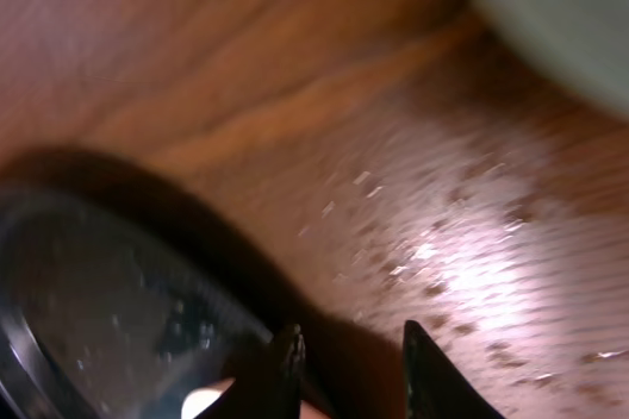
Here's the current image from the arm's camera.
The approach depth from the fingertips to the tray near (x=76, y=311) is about 15.2 centimeters.
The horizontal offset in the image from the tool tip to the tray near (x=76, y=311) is 19.8 centimeters left.
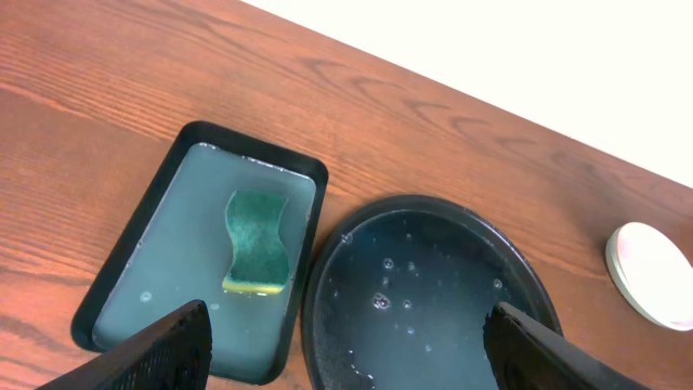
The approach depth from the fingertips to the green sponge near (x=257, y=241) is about 26.2 centimeters.
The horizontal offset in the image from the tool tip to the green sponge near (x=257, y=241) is 10.4 centimeters left.
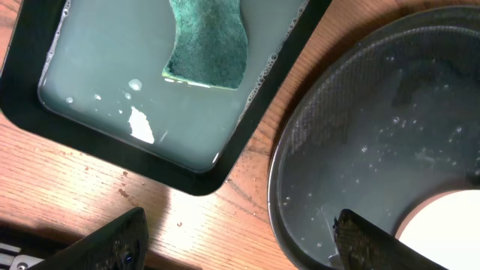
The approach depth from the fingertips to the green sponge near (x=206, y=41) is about 13.8 centimeters.
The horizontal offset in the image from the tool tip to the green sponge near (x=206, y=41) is 2.8 centimeters left.
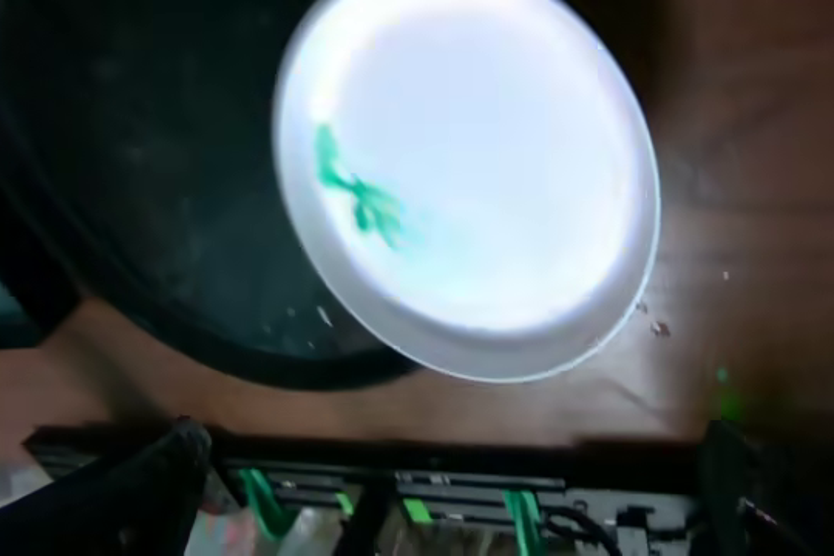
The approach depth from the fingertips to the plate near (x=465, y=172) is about 16.8 centimeters.
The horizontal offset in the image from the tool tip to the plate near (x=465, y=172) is 0.9 centimeters right.
